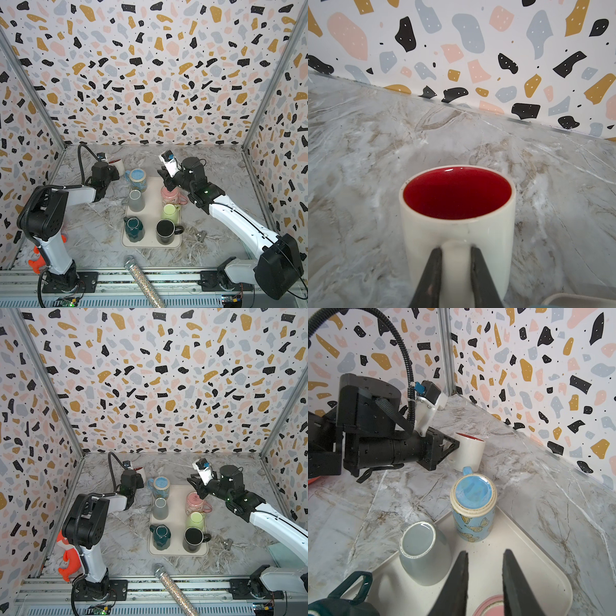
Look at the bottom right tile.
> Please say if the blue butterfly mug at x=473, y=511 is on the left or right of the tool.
left
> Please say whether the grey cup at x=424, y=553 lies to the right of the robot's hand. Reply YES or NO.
NO
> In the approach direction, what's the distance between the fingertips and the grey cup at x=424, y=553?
10.3 centimeters
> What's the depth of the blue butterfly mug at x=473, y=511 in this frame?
28.1 centimeters
